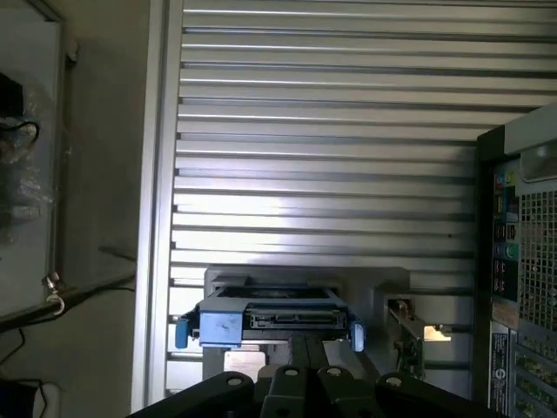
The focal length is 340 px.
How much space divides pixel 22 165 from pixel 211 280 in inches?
41.92

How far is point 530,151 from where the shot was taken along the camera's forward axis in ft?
0.994

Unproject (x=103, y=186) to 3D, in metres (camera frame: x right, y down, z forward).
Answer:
(-0.631, -0.095, 1.232)

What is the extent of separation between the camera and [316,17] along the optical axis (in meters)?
0.380

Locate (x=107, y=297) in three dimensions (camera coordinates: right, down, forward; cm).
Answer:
(-60.3, 29.9, 120.6)

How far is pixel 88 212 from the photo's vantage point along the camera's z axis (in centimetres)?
122.6

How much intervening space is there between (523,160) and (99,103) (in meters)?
1.340

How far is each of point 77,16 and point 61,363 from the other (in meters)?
1.277

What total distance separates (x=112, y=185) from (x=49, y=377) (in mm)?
716

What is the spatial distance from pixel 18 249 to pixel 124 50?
78.8 centimetres

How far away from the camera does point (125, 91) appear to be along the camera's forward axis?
4.120 feet

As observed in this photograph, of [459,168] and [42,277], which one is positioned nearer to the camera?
[459,168]

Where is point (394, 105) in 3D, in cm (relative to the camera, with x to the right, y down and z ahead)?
(12.8, -11.8, 37.4)

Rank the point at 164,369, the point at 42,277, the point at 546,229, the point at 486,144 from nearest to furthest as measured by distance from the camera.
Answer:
the point at 546,229 < the point at 486,144 < the point at 164,369 < the point at 42,277

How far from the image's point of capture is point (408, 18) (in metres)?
0.377

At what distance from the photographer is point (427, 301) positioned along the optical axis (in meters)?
0.365

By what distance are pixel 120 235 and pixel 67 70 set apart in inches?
25.75

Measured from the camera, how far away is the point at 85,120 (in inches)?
49.17

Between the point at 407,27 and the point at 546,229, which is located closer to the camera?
the point at 546,229

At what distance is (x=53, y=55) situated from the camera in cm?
112.4

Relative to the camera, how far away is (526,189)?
0.302 metres

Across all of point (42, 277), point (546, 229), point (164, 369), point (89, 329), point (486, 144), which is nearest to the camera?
point (546, 229)

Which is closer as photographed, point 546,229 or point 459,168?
point 546,229
